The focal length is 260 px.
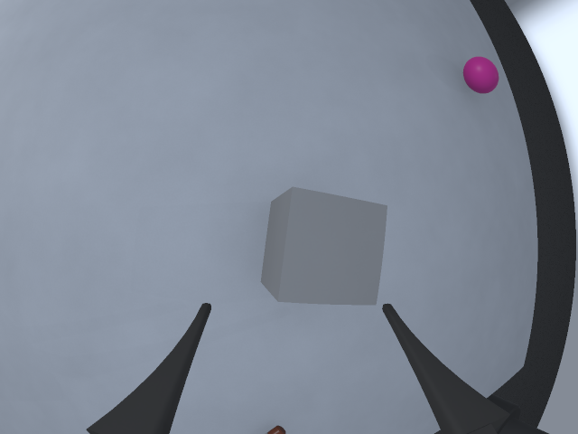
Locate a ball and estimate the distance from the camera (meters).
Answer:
[480, 75], 0.175 meters

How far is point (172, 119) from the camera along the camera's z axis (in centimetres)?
13.2

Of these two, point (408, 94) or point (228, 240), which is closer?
point (228, 240)

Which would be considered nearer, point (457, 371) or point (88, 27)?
point (88, 27)

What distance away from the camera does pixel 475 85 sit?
187mm

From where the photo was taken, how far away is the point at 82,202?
0.379 feet

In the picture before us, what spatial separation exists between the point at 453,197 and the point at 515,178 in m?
0.133

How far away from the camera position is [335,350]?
14.7cm

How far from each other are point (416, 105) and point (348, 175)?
9.5 cm

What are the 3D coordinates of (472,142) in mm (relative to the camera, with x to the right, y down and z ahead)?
(173, -70, 196)

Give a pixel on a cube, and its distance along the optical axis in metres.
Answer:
[323,249], 0.102 metres

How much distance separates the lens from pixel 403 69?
0.180 metres

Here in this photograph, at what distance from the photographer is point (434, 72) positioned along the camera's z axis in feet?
0.628

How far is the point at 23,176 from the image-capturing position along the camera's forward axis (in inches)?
4.05

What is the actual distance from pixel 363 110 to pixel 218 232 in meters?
0.124

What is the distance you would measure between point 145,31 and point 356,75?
0.155 metres

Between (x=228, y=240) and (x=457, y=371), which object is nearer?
(x=228, y=240)

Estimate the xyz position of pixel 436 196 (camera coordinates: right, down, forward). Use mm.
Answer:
(112, -15, 176)

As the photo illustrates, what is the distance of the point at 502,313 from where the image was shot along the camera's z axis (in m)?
0.197
